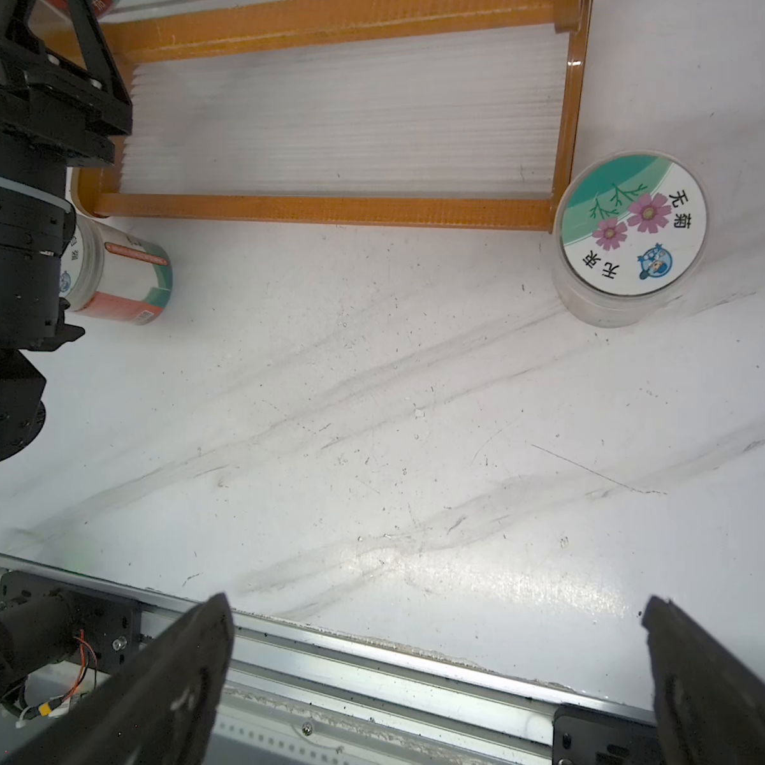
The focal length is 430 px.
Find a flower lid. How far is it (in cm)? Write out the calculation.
Position in the image: (632, 211)
Edge pixels: (602, 163), (664, 287)
Apparent size = √((664 - 602)² + (287 - 163)²) = 139 px
Actual size ≈ 7.7 cm
Distance from the camera = focal length × actual size / apparent size = 430 × 7.7 / 139 = 23.8 cm
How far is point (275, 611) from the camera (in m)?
0.393
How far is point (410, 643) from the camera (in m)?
0.355
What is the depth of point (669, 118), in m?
0.317
